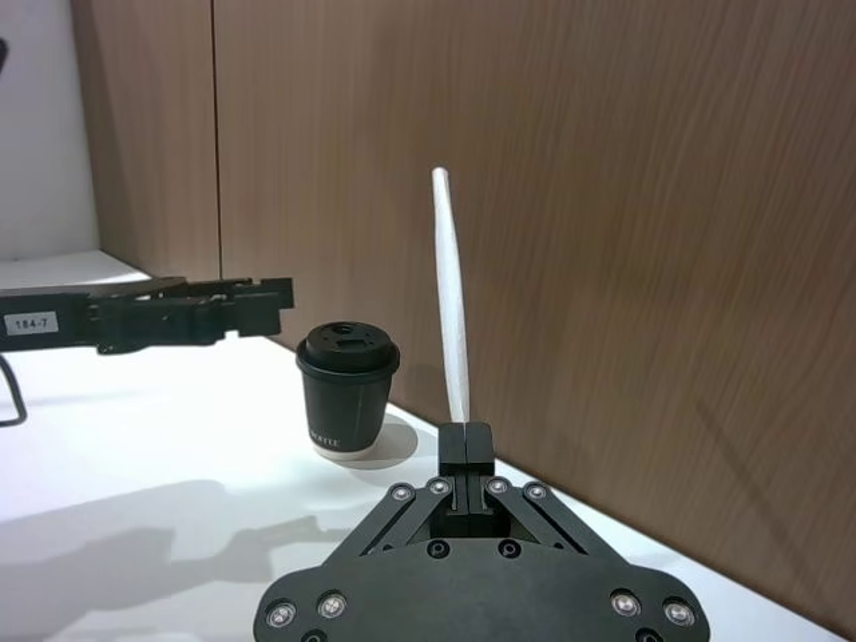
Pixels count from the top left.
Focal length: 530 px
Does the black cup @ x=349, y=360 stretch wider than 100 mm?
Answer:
No
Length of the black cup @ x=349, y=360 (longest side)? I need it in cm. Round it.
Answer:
12 cm, roughly.
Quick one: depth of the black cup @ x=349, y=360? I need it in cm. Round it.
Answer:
42 cm or so.
